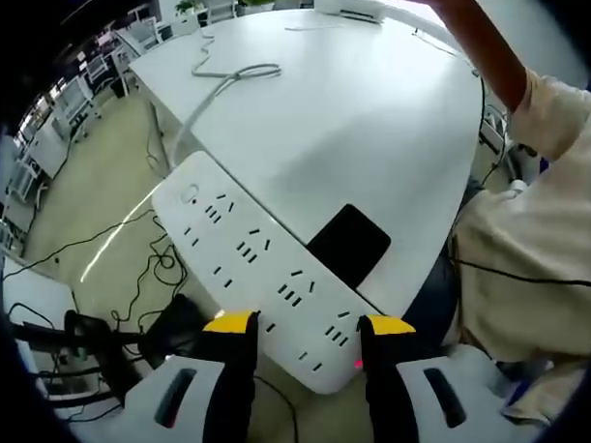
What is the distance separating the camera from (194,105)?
22.9 cm

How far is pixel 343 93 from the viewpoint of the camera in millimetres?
241

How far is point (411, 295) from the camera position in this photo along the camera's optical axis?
0.14m

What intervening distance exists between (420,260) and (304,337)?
0.376 feet

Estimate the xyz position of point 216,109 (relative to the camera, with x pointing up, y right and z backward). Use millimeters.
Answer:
(144, -105, -222)

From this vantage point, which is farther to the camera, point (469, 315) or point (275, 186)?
point (469, 315)

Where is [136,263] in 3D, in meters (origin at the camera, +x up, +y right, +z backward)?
(-0.233, -0.894, -0.866)

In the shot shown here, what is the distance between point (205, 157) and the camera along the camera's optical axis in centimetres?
17.2

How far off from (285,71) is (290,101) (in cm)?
10.3

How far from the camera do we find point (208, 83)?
25.6 cm

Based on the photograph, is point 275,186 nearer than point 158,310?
Yes

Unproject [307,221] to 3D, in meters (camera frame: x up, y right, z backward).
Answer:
(0.000, 0.009, -0.162)

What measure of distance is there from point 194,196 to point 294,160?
0.317ft

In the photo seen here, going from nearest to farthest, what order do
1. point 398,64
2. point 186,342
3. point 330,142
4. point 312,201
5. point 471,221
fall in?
point 312,201 → point 330,142 → point 471,221 → point 398,64 → point 186,342

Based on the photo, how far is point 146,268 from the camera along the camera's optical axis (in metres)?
0.86

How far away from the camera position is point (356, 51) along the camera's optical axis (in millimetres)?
338

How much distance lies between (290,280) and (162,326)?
93.1cm

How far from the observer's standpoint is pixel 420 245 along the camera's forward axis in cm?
15.5

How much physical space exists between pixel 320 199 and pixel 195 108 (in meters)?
0.21

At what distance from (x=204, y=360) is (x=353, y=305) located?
98mm

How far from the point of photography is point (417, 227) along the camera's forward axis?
0.16 m

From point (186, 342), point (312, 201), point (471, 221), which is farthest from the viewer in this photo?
point (186, 342)

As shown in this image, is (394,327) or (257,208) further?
(257,208)
